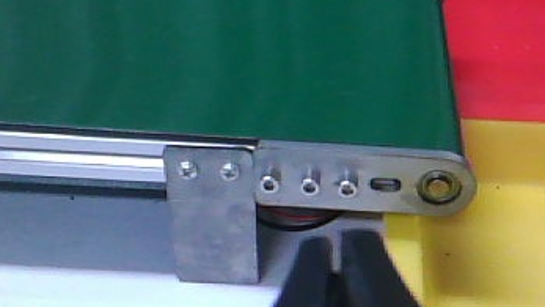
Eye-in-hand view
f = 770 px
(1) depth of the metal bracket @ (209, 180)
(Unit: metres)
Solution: 0.292
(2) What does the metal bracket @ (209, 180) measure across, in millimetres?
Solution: 34
